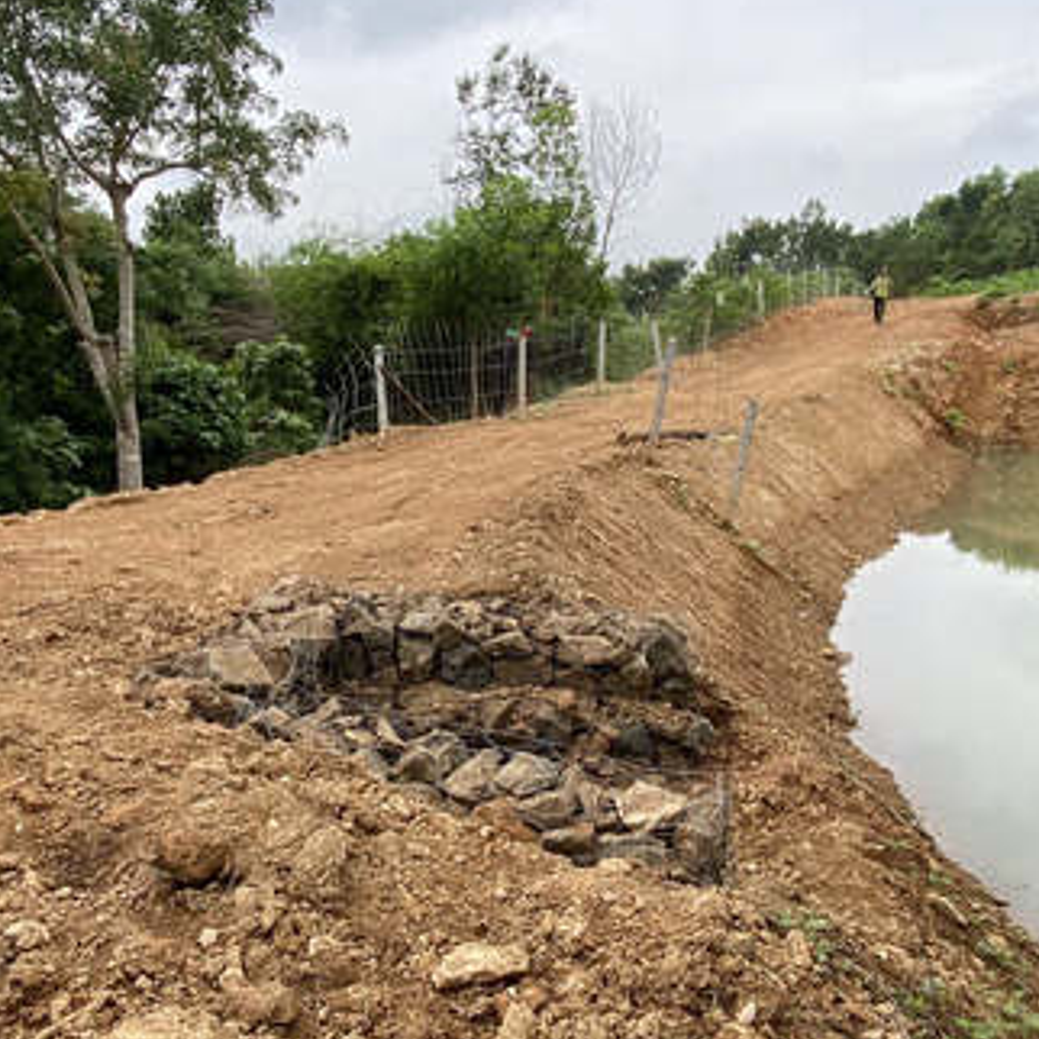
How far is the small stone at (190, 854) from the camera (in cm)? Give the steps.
Edge pixels: (154, 857), (235, 856)
True span ≈ 20.1 cm
Span in the image = sqrt((235 - 154)^2 + (857 - 856)^2) = 81 px
Focal length ≈ 950 px
Distance = focal length * true span / span in the image = 950 * 20.1 / 81 = 235.7 cm
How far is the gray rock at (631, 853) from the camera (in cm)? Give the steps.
Edge pixels: (598, 841), (671, 859)
True span ≈ 22.4 cm
Span in the image = sqrt((671 - 598)^2 + (859 - 841)^2) = 75 px
Distance = focal length * true span / span in the image = 950 * 22.4 / 75 = 283.7 cm
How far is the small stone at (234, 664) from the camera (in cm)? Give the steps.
Edge pixels: (208, 668), (269, 668)
True span ≈ 24.0 cm
Span in the image = 269 - 208 = 61 px
Distance = focal length * true span / span in the image = 950 * 24.0 / 61 = 373.8 cm
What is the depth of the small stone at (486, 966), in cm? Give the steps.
Edge pixels: (429, 974), (530, 960)
True span ≈ 22.2 cm
Span in the image = sqrt((530 - 429)^2 + (974 - 960)^2) = 102 px
Distance = focal length * true span / span in the image = 950 * 22.2 / 102 = 206.8 cm
